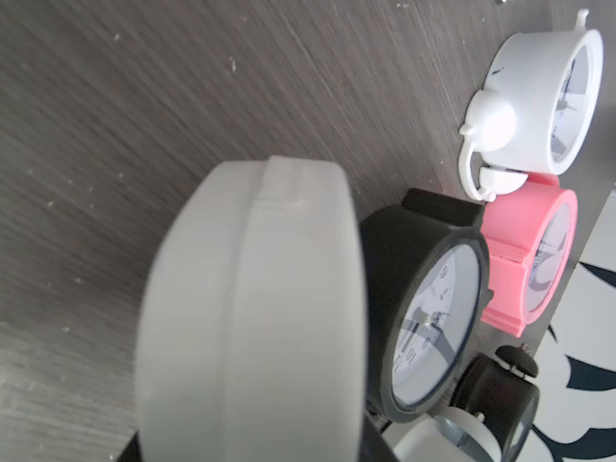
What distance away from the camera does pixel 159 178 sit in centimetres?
11.6

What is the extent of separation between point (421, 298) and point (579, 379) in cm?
56.2

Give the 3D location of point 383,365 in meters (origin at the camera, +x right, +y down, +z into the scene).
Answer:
(0.031, 0.054, 0.170)

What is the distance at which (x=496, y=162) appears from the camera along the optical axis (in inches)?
10.60

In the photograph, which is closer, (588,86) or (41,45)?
(41,45)

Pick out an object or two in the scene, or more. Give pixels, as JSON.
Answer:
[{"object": "pale grey alarm clock", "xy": [252, 333]}]

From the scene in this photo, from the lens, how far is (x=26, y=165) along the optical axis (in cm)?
9.0

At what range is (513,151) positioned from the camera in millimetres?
250

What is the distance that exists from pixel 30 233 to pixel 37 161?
0.019m

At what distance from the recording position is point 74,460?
4.85 inches

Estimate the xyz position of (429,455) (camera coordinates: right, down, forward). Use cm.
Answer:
(8.2, 14.5, 28.0)

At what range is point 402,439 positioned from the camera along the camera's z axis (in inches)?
11.17

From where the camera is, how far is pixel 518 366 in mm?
387

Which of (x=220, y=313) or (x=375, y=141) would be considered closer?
(x=220, y=313)

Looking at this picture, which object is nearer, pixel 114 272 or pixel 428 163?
pixel 114 272

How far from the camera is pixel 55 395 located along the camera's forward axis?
113 mm

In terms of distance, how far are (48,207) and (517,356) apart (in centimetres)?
41.9

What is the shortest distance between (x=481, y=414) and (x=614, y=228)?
50.0 centimetres
